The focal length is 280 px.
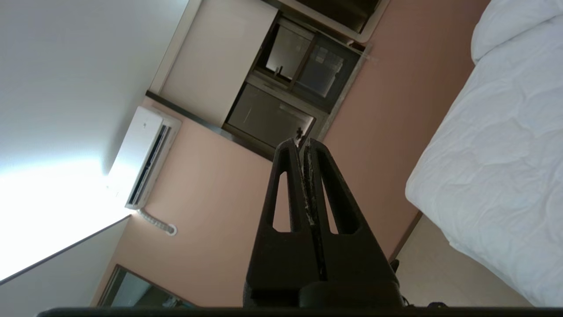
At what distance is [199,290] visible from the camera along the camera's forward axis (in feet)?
8.439

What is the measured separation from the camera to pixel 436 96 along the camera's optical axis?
223.6 cm

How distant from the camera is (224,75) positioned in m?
2.359

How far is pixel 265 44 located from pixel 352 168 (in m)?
1.253

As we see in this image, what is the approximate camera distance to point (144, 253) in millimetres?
2547

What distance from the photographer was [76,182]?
6.134 feet

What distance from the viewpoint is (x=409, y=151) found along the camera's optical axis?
2293 mm

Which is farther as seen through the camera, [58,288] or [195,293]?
[195,293]

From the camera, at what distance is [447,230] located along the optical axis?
100.2 centimetres

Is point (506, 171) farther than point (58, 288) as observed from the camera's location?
No

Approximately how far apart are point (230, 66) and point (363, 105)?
113.6 centimetres

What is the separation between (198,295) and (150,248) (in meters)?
0.605

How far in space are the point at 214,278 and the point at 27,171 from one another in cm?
163.5

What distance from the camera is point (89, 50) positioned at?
152.7 centimetres

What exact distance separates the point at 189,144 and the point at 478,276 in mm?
2213

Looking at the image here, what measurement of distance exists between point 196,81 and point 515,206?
224.8cm

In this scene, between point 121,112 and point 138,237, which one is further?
point 138,237

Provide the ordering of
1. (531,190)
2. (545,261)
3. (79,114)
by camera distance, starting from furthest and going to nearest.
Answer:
(79,114)
(531,190)
(545,261)

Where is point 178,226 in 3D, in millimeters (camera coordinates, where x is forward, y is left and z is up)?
(2511, 922, -571)

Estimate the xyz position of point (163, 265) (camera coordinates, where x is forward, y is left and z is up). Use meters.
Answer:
(2.553, 1.078, -0.934)

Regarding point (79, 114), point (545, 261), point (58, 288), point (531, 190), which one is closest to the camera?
point (545, 261)

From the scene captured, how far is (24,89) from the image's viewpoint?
1270 mm

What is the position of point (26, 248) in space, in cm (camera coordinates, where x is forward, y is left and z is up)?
(165.3, 150.0, -50.7)
